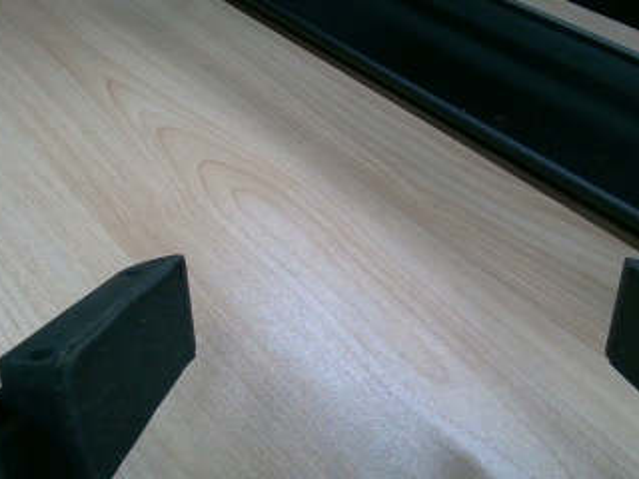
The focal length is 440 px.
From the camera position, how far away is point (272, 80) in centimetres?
33.9

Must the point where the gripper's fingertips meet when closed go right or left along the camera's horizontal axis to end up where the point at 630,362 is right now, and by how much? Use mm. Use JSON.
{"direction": "right", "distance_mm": 46}

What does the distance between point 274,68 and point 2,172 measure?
0.197 meters

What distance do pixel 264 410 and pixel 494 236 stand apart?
0.523 feet

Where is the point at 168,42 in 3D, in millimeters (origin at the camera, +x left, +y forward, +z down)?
(121, 363, -159)

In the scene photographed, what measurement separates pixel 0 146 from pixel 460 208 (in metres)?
0.263

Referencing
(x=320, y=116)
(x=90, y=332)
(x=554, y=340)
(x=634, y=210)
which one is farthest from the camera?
(x=320, y=116)

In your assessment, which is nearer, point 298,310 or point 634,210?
point 298,310

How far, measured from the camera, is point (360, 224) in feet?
0.795

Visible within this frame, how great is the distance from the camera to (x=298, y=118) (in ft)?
1.008

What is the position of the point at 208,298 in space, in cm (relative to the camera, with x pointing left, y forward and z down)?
(4.9, 20.1, 2.7)

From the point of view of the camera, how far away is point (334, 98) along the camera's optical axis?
0.330 m

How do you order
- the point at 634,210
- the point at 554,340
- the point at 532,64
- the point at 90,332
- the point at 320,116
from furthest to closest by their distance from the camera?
the point at 532,64 > the point at 320,116 > the point at 634,210 > the point at 554,340 > the point at 90,332

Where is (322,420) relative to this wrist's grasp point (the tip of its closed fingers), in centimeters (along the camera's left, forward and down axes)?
(1.8, 5.7, 6.3)

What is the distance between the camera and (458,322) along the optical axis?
0.204 meters

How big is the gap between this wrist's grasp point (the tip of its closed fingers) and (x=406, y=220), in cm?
14.2

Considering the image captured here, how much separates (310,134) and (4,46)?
228mm

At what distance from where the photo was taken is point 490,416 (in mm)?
174

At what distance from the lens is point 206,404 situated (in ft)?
0.554

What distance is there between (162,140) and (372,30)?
0.703 feet

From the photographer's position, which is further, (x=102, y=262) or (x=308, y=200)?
(x=308, y=200)

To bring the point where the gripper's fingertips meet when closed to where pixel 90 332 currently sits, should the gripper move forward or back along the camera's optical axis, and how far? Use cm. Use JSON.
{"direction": "back", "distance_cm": 4.5}

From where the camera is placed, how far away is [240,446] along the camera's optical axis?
16.0cm

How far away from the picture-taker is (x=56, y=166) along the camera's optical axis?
0.250 m

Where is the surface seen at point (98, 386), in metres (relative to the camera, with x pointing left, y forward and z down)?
(0.032, 0.067, 0.022)

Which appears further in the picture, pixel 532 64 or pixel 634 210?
pixel 532 64

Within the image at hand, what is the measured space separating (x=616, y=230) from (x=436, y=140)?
0.131 meters
